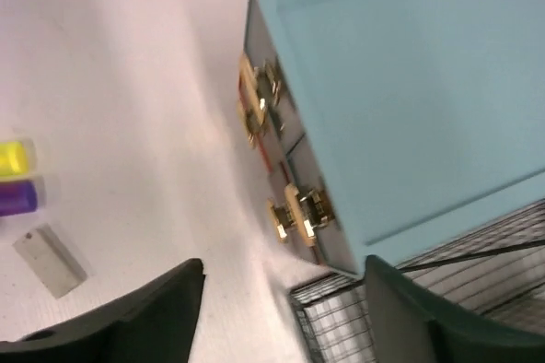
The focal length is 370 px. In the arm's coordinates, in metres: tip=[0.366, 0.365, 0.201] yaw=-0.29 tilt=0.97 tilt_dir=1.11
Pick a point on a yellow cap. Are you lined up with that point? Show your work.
Yellow cap: pixel (13, 153)
Going straight down, the gripper lands at: (245, 256)
Error right in the picture ≈ -0.177 m
Error up in the picture ≈ 0.082 m
Picture right, in the arm's axes = (cos(yaw), sin(yaw)) = (cos(-0.29), sin(-0.29)) = (0.958, -0.286)
Picture up, in the arm's axes = (-sin(yaw), cos(yaw)) = (0.286, 0.958)
Move = error right × picture right + error up × picture up = -0.177 × (0.958, -0.286) + 0.082 × (0.286, 0.958) = (-0.146, 0.129) m
Target = tip + move = (0.366, 0.365) + (-0.146, 0.129) = (0.220, 0.494) m
Length of the move = √((-0.146)² + 0.129²) = 0.195 m
Lined up (within 0.02 m)? 0.195 ≥ 0.02, so no
